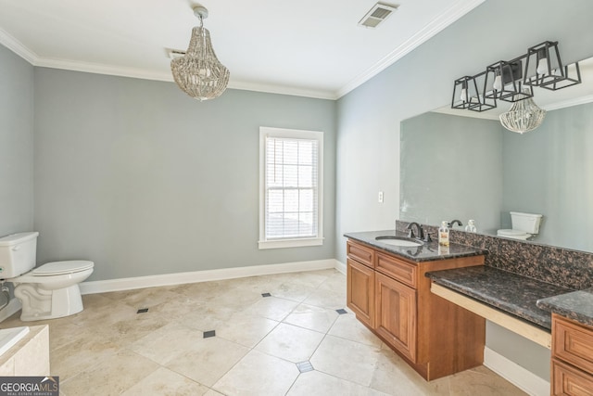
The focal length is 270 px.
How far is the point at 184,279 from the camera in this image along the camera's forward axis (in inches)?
140

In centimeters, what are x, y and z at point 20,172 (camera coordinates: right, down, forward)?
(-291, -27, 282)

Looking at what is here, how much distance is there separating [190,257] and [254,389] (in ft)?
7.33

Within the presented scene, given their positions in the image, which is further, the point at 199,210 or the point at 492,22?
the point at 199,210

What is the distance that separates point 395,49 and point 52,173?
4017 millimetres

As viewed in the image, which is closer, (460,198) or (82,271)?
(460,198)

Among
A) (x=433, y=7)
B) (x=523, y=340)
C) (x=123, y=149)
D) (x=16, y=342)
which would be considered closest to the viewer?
(x=16, y=342)

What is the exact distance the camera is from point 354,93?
3625 millimetres

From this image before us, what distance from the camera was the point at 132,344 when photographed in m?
2.19

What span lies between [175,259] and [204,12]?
2.80 metres

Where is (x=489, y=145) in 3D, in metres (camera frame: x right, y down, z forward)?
(1.34, -0.37, 1.86)

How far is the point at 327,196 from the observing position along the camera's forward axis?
13.6 ft

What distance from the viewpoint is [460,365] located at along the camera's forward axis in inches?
73.4

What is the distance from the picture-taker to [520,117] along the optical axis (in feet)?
5.50

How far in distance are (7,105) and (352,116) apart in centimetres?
376

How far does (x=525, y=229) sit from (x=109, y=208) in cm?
404

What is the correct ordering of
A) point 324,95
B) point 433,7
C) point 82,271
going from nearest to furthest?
point 433,7, point 82,271, point 324,95

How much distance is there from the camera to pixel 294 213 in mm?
3994

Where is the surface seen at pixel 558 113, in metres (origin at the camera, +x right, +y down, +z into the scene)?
(1.46, -0.47, 1.49)

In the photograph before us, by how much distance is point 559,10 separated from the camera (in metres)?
1.49

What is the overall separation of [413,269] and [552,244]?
0.75 meters

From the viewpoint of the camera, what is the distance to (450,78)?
219cm
